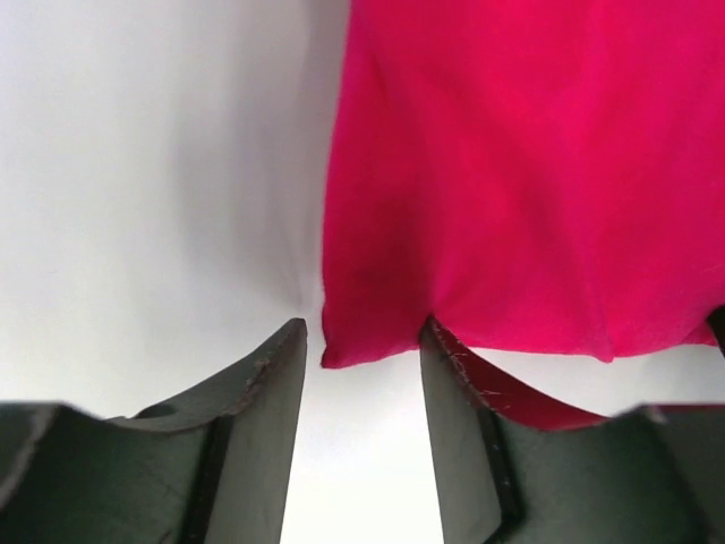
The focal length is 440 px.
point (548, 313) range from camera ... 16cm
distance from camera to the table at (137, 170) ... 13cm
point (391, 356)-the shirt at (510, 170) closer to camera ... the shirt at (510, 170)
point (303, 353) depth from viewpoint ... 14cm
point (389, 433) distance from viewpoint ... 18cm
distance camera to point (569, 298) ... 16cm
point (40, 95) depth ... 12cm
point (276, 127) camera distance ... 13cm
